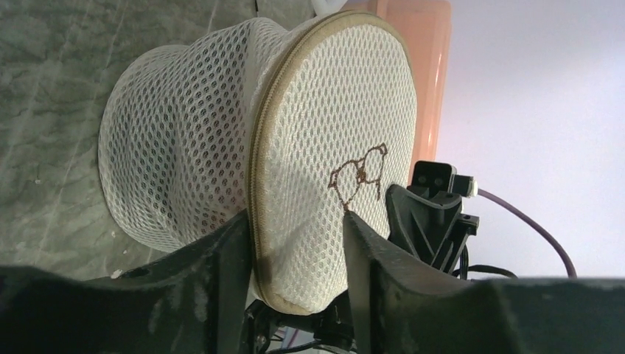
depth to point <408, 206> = 9.3 in.
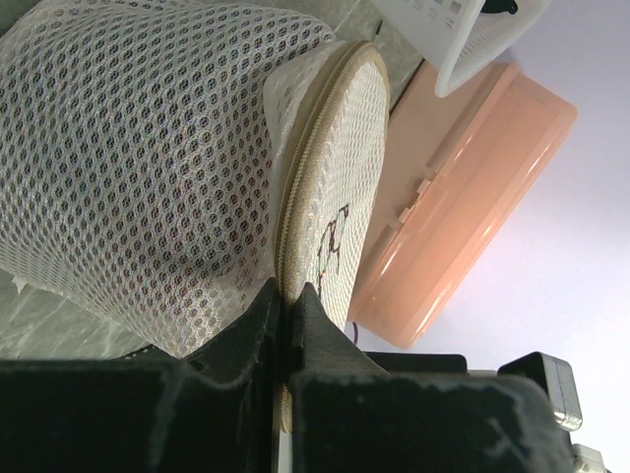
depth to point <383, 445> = 1.2 in.
